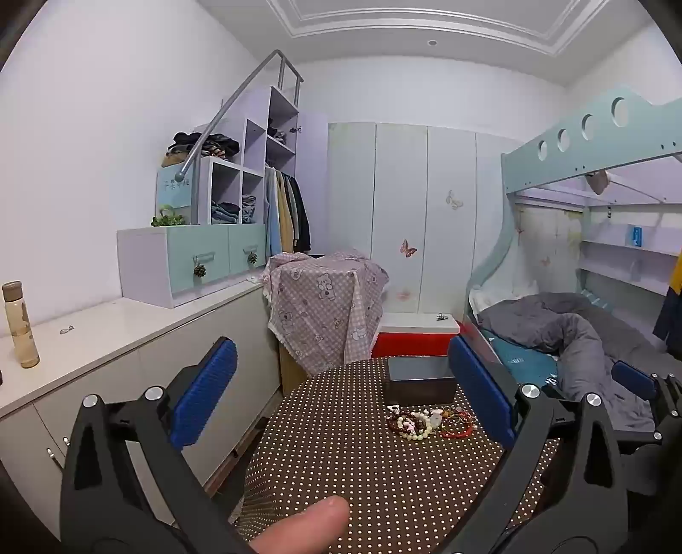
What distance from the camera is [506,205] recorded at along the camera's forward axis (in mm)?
1694

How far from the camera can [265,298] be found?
1.28 meters

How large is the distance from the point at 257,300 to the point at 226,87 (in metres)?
1.49

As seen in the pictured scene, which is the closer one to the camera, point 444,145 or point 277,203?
point 277,203

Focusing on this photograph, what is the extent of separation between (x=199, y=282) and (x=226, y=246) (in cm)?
23.4

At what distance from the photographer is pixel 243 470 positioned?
85.8cm

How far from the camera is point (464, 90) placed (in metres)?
1.64

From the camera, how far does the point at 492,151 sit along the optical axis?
1671 mm

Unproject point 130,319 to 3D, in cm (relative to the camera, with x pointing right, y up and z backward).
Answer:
(-68.9, -18.2, -63.7)

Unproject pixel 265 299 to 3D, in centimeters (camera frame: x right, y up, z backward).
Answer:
(-38.8, -18.0, -128.0)

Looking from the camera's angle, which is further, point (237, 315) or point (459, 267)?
point (459, 267)

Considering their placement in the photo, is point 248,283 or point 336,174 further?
point 336,174

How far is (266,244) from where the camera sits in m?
1.46

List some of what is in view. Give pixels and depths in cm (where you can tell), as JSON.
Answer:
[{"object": "long white cabinet", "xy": [107, 333]}, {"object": "bottle", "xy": [19, 326]}, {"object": "box", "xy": [420, 382], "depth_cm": 44.7}]

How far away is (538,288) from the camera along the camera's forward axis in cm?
171.9

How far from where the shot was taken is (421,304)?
76.32 inches

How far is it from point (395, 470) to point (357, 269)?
1.05 meters

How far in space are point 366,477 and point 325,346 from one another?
1.02m
